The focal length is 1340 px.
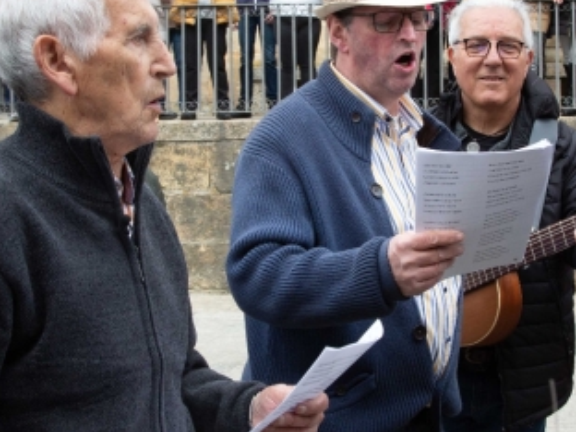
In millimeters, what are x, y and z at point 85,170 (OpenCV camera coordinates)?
(-349, -78, 2363)

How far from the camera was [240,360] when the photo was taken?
861 cm

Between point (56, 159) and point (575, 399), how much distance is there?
18.6 feet

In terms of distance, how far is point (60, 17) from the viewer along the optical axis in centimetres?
234

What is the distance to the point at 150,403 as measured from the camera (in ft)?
7.77

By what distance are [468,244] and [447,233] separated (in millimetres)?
115

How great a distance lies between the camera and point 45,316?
226 centimetres

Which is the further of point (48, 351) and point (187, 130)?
point (187, 130)

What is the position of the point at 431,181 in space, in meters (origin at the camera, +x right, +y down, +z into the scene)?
(0.28, -0.07, 2.61)

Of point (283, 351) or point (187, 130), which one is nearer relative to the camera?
point (283, 351)

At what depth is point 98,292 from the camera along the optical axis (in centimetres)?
231

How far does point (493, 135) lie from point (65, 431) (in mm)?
2462

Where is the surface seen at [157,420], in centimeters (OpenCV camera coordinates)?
(-23, 36, 238)

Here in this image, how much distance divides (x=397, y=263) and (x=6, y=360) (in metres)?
0.86

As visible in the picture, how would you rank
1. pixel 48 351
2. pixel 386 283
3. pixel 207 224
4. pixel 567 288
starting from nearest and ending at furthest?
1. pixel 48 351
2. pixel 386 283
3. pixel 567 288
4. pixel 207 224

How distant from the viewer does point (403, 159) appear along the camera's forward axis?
3.34 m

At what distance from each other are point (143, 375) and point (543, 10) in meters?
10.1

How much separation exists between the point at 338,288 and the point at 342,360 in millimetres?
421

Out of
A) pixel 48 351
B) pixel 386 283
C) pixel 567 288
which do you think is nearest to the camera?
pixel 48 351

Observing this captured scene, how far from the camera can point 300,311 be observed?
2893 millimetres

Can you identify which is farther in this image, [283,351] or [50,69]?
[283,351]

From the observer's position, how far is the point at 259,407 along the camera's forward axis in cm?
259

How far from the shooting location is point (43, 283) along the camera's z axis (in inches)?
88.7
